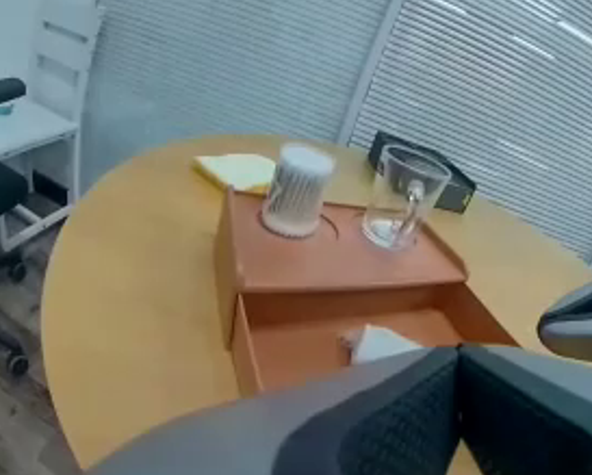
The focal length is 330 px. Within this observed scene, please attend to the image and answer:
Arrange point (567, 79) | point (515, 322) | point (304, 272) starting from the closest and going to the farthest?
1. point (304, 272)
2. point (515, 322)
3. point (567, 79)

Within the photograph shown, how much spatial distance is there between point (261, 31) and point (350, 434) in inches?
44.42

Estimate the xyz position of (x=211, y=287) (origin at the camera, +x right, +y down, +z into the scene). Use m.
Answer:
(-0.084, 0.049, 0.353)

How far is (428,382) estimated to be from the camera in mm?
83

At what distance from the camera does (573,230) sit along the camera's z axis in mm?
906

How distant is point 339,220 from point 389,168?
0.09 m

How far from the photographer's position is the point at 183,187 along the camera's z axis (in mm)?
498

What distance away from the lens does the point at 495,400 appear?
0.08 metres

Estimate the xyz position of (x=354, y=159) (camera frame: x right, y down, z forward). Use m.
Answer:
(0.139, -0.196, 0.818)

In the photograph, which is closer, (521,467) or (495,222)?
(521,467)

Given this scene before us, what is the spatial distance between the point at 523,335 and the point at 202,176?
20.42 inches

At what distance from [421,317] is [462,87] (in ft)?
2.64

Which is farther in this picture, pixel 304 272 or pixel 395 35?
pixel 395 35

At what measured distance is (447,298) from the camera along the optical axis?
349mm

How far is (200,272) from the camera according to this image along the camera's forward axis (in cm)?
36.7

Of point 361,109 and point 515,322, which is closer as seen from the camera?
point 515,322

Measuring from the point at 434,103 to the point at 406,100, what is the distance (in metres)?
0.09

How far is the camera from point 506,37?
714 millimetres

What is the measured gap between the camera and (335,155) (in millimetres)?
801

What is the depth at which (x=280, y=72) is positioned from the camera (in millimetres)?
998

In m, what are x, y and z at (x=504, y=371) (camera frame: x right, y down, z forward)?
(0.052, 0.040, 0.075)

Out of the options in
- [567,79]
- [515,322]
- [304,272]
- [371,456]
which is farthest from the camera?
[567,79]

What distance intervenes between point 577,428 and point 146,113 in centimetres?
140.7
